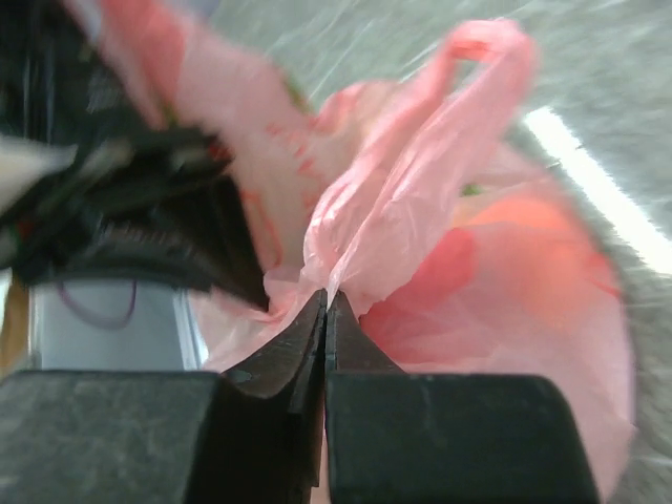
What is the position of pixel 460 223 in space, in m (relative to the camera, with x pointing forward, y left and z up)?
(0.225, -0.064, 0.014)

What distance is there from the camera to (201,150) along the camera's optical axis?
7.68 inches

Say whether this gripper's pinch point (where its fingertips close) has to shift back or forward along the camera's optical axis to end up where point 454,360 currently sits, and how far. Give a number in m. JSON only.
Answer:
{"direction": "forward", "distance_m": 0.052}

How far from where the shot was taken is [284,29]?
18.44 inches

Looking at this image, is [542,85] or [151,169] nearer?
[151,169]

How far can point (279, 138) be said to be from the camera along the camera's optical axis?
240 mm

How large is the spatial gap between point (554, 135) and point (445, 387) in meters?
0.270

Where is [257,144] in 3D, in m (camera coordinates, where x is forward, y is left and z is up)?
(0.232, 0.048, 0.059)

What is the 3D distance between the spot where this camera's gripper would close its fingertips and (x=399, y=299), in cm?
7.6

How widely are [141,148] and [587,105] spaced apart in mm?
249

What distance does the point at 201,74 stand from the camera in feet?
0.691

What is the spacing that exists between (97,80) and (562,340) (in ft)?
0.773

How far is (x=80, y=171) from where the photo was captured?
139mm

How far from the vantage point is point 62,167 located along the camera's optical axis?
138 millimetres

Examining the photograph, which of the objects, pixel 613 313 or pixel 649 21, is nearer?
pixel 613 313

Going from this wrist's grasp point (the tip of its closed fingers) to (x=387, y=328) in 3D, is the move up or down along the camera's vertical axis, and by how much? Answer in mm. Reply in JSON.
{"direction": "down", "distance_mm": 22}

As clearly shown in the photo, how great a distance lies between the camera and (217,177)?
0.703 ft

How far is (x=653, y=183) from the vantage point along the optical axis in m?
0.220

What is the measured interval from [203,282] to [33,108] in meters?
0.098

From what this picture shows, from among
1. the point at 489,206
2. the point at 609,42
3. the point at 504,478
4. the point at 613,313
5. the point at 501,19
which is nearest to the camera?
the point at 504,478

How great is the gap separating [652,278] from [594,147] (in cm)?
8.2

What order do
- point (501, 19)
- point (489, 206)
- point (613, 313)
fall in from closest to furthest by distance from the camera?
point (613, 313) → point (489, 206) → point (501, 19)

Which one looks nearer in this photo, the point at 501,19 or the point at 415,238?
the point at 415,238

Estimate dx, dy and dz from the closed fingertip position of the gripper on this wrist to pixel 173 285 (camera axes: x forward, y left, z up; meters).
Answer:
(0.052, 0.078, 0.001)

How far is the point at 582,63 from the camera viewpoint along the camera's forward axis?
0.841 feet

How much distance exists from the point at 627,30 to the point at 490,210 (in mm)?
142

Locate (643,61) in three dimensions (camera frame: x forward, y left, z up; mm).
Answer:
(235, -173, 109)
